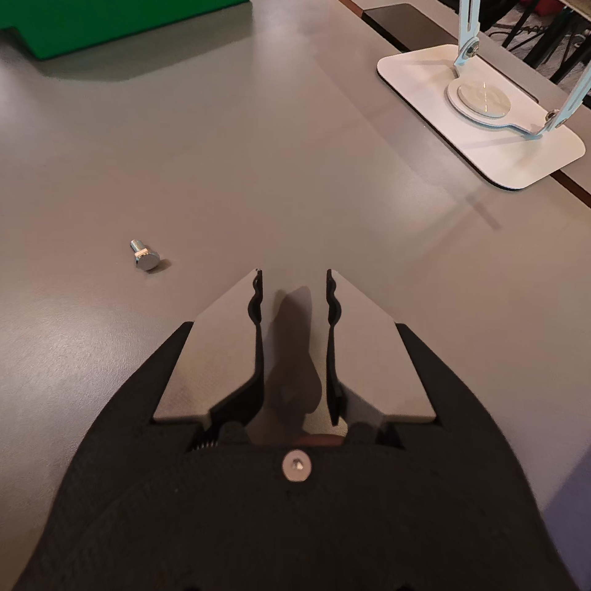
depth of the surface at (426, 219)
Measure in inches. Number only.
8.5
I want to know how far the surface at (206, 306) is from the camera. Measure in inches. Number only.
6.4
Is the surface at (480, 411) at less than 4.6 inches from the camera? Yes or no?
yes
